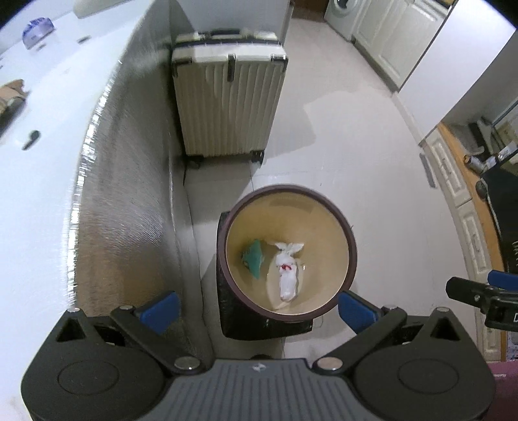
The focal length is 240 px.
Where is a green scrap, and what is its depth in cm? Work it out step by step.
Pixel: (254, 257)
Opposite edges: (253, 242), (253, 276)
Span in pixels = 276 - 242 = 34 px
Physical span ≈ 8.7 cm
Distance = focal length × physical span / span in pixels = 240 × 8.7 / 34 = 61.4 cm
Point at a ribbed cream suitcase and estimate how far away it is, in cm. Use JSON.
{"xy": [226, 107], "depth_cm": 72.1}
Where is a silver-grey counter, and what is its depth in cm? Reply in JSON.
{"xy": [129, 194], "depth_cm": 26.0}
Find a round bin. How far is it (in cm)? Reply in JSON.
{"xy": [287, 255], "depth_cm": 63.5}
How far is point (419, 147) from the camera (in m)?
1.27
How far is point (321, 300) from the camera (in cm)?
43.0
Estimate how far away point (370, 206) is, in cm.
106.6
